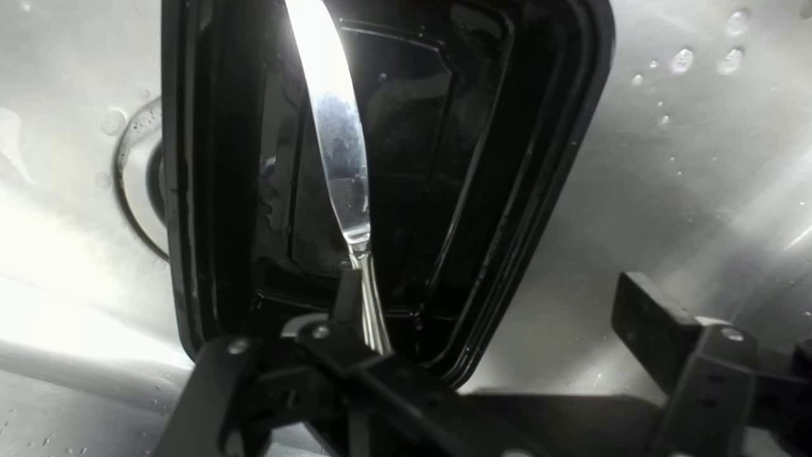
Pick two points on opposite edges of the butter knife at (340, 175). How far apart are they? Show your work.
Real size ≈ 1.9 cm
Endpoints: (325, 179), (367, 170)
Size in pixels = √((367 − 325)² + (179 − 170)²) = 43 px
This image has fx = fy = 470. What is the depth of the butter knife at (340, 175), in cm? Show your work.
Depth = focal length × real size / size in pixels = 470 × 1.9 / 43 = 20.8 cm
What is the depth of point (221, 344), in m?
0.106
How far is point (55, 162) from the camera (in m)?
0.221
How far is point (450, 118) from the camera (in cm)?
21.8
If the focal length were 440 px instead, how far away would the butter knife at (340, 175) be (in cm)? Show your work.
Depth = focal length × real size / size in pixels = 440 × 1.9 / 43 = 19.4 cm
